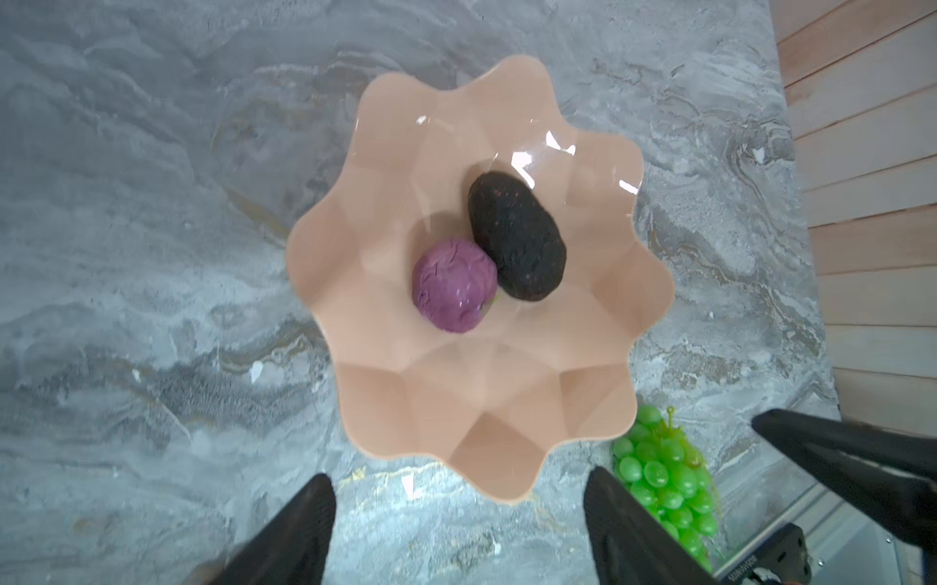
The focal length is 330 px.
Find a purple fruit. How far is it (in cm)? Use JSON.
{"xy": [454, 273], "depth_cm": 19.7}
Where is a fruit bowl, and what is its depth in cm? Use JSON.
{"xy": [476, 399], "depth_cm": 24.0}
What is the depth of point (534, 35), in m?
0.286
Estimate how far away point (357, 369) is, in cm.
19.1
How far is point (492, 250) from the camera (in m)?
0.221
